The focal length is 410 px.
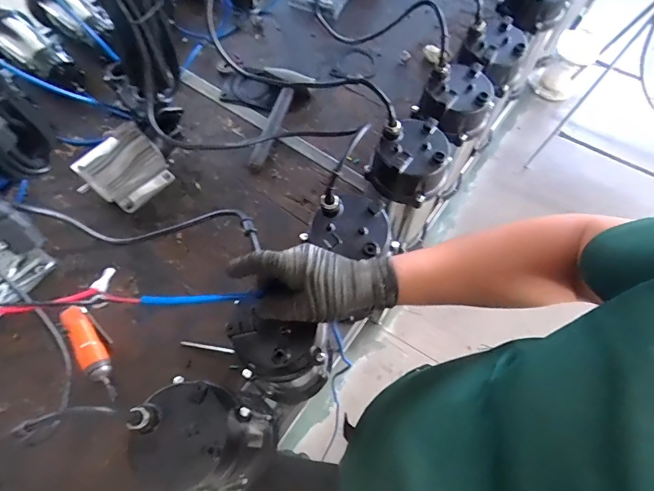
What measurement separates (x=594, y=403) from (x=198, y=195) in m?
0.798

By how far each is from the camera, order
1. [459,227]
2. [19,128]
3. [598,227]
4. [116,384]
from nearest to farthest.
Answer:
[598,227], [19,128], [116,384], [459,227]

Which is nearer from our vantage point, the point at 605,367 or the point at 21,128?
the point at 605,367

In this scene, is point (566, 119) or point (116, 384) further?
point (566, 119)

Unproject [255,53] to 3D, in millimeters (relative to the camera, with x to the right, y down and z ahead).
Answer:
(-186, -503, 1094)

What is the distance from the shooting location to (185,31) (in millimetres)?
1046

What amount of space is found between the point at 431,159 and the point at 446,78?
0.565 ft

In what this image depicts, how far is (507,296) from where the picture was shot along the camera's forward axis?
0.455 metres

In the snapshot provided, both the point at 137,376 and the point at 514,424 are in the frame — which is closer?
the point at 514,424

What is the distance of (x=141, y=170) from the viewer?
83.1 centimetres

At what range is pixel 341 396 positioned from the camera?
1.428 meters

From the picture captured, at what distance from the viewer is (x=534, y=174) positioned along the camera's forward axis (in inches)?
69.96

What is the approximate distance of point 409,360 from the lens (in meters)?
1.507

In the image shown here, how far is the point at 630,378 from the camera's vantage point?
230 millimetres

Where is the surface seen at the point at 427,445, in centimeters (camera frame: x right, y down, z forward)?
(8.8, 17.4, 35.8)

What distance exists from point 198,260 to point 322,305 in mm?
467

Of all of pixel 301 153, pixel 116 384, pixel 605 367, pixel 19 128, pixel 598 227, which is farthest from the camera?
pixel 301 153

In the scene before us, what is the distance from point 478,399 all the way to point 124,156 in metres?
0.736

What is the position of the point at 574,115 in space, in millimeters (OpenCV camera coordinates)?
(1179, -620, 1916)

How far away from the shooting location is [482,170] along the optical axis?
1850mm

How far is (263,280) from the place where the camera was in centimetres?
44.9

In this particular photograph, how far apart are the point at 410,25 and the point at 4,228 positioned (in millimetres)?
1067

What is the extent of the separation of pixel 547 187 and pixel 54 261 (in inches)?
70.30
